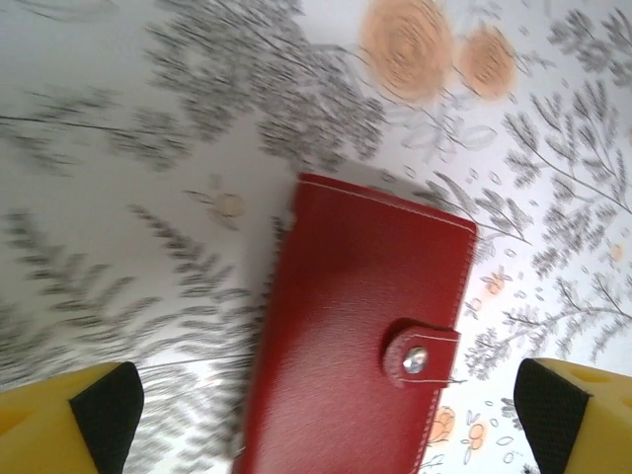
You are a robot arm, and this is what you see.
I want to know how far the surface at <443, 227> is from the camera. Measure in millimeters.
139
I want to know how far the surface at <596, 331> is from the camera. Measure in millimeters.
219
I want to know how far the surface at <528, 370> is from the camera. Measure in millimeters.
87
I want to know how far the surface at <266, 123> is from the camera. Measure in millimeters.
126
I want to know how far the surface at <466, 107> is from the camera. Measure in millimeters.
161
